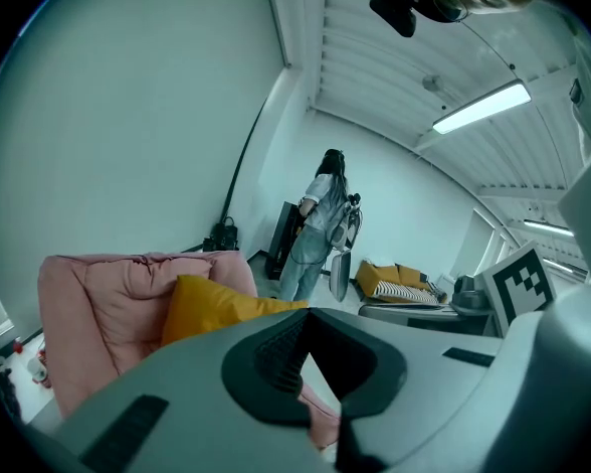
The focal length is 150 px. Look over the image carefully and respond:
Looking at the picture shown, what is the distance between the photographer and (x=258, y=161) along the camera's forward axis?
137.7 centimetres

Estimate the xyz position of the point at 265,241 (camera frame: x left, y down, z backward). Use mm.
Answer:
(480, 72, -2429)

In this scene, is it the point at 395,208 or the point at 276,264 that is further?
the point at 395,208

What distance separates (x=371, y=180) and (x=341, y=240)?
1633 mm

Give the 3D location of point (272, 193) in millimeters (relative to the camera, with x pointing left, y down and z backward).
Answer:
(312, -586, -2028)

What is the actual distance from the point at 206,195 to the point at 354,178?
2.04 m

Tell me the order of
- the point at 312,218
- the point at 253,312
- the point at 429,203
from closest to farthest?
the point at 253,312 < the point at 312,218 < the point at 429,203

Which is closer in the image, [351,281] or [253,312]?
[253,312]

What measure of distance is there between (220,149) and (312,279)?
1322 mm

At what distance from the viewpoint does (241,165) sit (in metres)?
1.39

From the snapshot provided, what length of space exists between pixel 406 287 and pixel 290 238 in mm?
2183

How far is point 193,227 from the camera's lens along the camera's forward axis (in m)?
1.08

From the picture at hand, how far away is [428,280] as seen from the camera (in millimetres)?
2463

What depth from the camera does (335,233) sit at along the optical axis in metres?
1.16

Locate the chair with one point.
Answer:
(103, 305)

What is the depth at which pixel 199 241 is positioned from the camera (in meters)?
1.22

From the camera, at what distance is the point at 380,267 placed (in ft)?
7.40

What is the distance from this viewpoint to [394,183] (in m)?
2.16

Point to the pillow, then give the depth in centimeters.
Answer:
(217, 307), 32.0 centimeters
